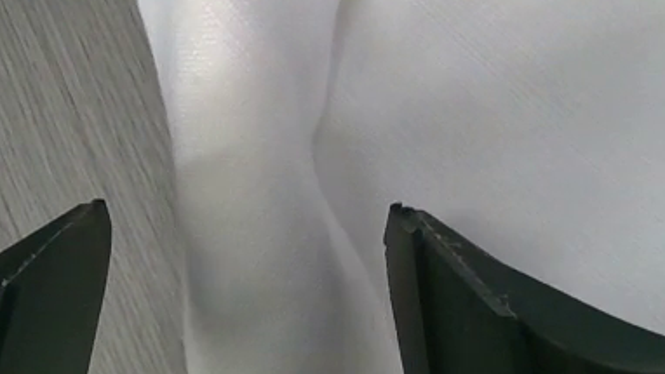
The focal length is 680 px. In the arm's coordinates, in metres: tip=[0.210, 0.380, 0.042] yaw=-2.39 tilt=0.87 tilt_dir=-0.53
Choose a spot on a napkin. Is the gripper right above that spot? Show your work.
Napkin: at (258, 301)
Going straight down, the gripper lands at: (264, 217)
Error right in the picture ~ -0.002 m
Error up in the picture ~ -0.021 m
Picture right, in the arm's axes = (cos(yaw), sin(yaw)) = (cos(-2.39), sin(-2.39)) = (-0.731, -0.683)
Picture up, in the arm's axes = (-sin(yaw), cos(yaw)) = (0.683, -0.731)
Move = error right * picture right + error up * picture up = -0.002 * (-0.731, -0.683) + (-0.021) * (0.683, -0.731) = (-0.013, 0.017) m
New position = tip + move = (0.210, 0.380) + (-0.013, 0.017) = (0.197, 0.397) m
Length of the move = sqrt((-0.013)**2 + 0.017**2) = 0.021 m
Lined up (within 0.02 m)? 0.021 >= 0.02, so no
